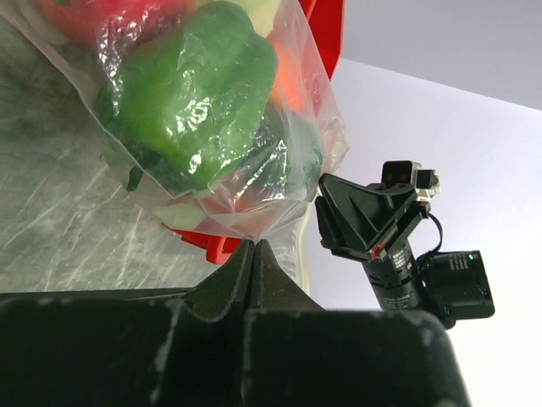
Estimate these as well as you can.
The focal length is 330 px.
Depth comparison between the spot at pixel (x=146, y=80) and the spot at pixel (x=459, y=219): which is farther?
the spot at pixel (x=459, y=219)
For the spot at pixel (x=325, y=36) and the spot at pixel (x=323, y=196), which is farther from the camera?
the spot at pixel (x=325, y=36)
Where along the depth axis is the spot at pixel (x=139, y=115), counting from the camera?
11.3 centimetres
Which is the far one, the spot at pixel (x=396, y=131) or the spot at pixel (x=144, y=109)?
the spot at pixel (x=396, y=131)
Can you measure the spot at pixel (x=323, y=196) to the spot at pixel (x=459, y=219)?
66.1 centimetres
